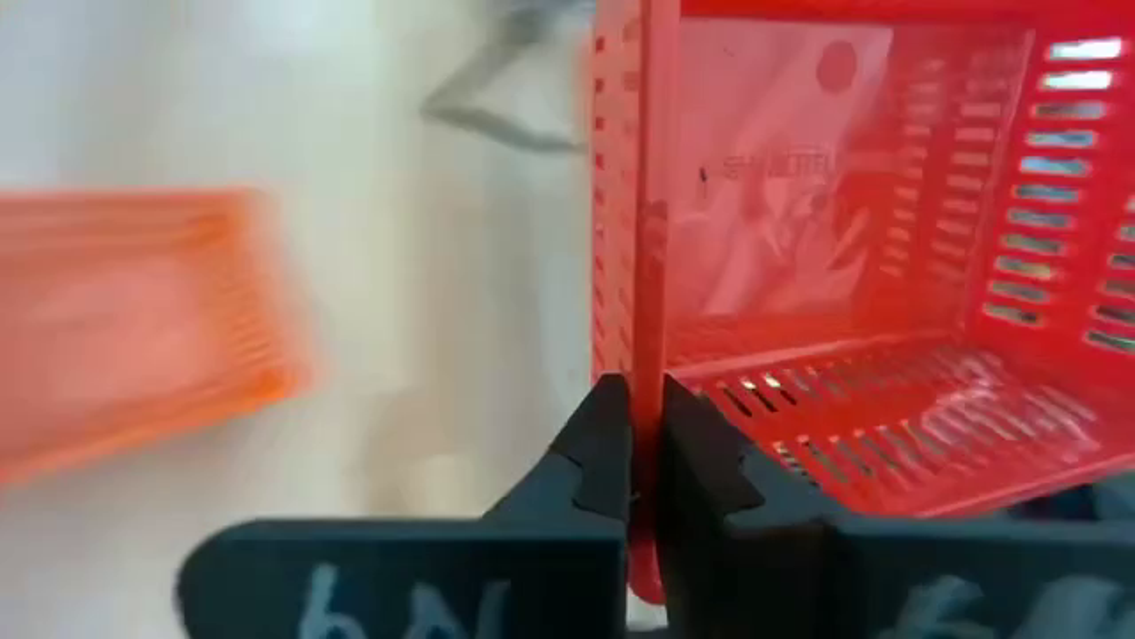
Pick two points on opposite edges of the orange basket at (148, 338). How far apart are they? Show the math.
Physical span: about 13.2 cm
Edge pixels: (147, 194), (150, 439)
Span in pixels = sqrt((150 - 147)^2 + (439 - 194)^2) = 245 px
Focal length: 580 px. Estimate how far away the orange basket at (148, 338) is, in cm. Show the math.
Distance from the camera = focal length * physical span / span in pixels = 580 * 13.2 / 245 = 31.2 cm
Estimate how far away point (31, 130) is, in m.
0.285
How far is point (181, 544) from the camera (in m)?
0.292
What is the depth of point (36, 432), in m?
0.262
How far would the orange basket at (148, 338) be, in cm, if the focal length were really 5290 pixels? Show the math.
Distance from the camera = focal length * physical span / span in pixels = 5290 * 13.2 / 245 = 285.0 cm
